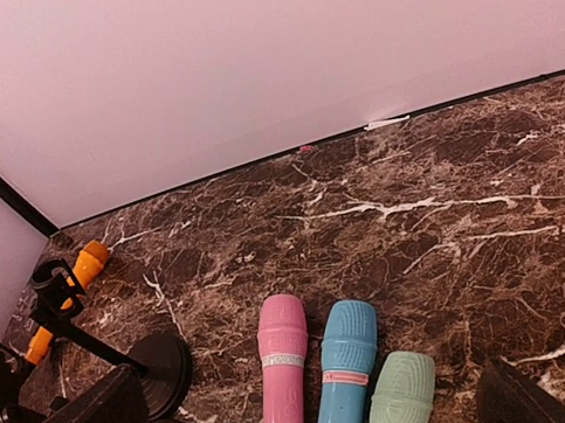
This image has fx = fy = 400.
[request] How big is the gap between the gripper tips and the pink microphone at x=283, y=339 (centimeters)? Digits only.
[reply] 24.2
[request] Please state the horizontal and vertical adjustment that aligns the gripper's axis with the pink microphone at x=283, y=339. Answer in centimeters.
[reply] 2.4 to the left, then 16.6 down
